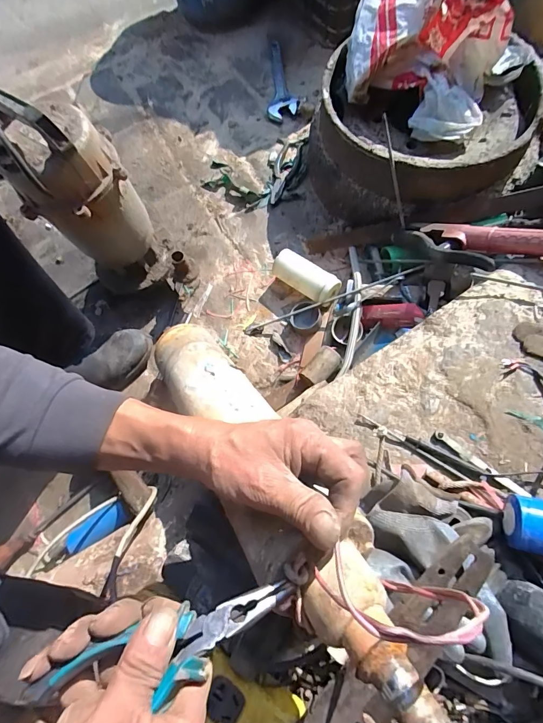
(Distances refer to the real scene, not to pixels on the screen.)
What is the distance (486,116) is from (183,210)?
622 millimetres

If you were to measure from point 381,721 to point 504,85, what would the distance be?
3.110 feet

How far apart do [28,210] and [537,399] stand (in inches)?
27.10

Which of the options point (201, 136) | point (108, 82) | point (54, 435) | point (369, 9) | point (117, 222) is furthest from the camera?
point (108, 82)

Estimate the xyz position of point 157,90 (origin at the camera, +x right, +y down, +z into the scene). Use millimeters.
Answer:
(-300, -722, 1012)

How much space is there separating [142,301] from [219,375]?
35.2 centimetres

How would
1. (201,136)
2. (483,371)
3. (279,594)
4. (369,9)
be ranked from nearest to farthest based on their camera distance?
(279,594), (483,371), (369,9), (201,136)

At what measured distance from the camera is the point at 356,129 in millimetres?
696

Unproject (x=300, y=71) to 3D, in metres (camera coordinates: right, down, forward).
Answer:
(0.080, -0.778, 1.002)

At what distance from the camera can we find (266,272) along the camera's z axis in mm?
749

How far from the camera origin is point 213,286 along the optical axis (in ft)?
2.46

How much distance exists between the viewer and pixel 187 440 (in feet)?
0.91

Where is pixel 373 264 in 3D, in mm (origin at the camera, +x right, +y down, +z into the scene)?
(190, -181, 691)

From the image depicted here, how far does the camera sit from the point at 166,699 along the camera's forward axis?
0.21m

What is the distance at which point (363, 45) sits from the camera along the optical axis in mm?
665

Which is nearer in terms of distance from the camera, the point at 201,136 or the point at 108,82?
the point at 201,136

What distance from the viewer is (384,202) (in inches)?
26.74

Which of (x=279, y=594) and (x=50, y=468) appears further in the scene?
(x=50, y=468)

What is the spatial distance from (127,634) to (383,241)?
0.67m

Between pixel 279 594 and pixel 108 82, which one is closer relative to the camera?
pixel 279 594

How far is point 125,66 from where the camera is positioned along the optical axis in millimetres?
1093

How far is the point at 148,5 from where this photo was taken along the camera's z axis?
179.1 cm

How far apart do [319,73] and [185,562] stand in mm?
1105
